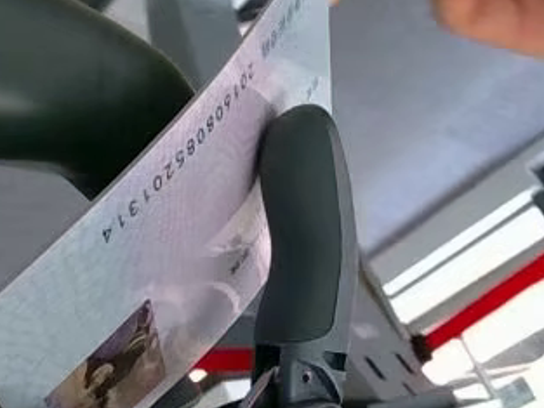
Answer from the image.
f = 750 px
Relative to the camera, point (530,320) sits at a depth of 3.58 m.
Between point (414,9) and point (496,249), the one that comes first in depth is point (414,9).
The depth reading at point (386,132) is 2.74 m.
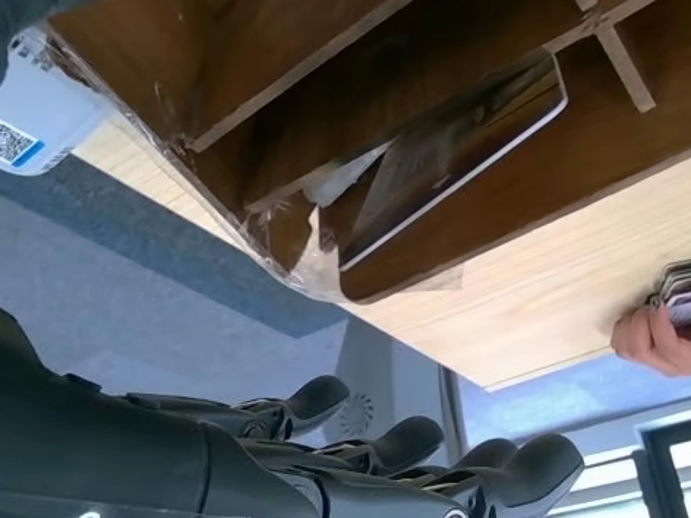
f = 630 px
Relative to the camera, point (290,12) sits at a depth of 0.16 m.
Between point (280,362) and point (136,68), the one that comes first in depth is point (136,68).
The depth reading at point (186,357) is 2.23 m.
